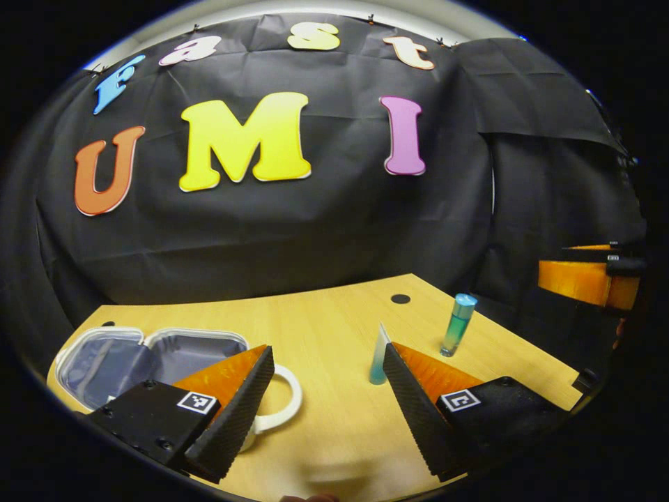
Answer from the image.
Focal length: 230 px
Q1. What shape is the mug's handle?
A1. The mug's handle is a curved loop.

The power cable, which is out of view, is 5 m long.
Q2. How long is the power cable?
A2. The power cable is 5 m long.

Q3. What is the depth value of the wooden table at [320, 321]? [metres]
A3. I'd say 0.475 m.

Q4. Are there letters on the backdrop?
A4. Yes, there are colourful letters on it.

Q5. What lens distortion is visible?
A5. Strong fisheye distortion with dark corners.

